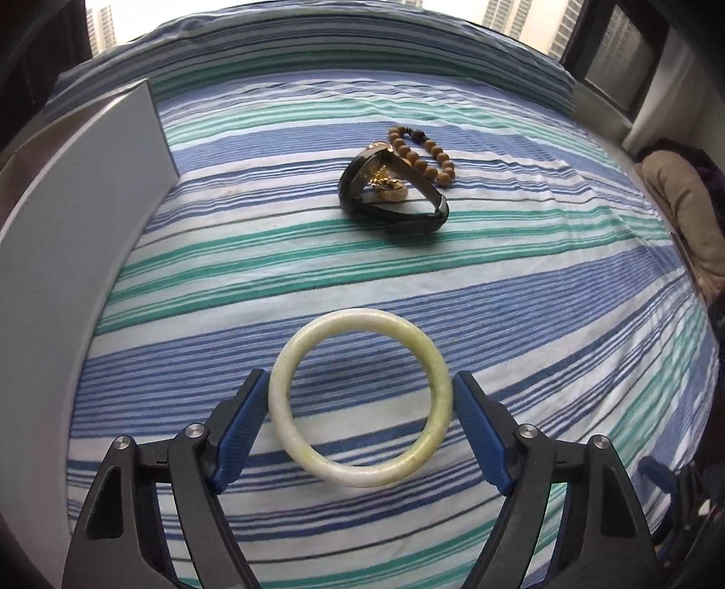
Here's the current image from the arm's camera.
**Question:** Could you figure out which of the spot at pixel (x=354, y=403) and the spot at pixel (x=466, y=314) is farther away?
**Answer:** The spot at pixel (x=466, y=314).

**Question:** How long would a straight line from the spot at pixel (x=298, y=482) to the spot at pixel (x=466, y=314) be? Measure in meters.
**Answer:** 0.131 m.

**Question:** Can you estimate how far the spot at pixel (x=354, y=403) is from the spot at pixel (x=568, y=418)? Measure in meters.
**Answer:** 0.142 m.

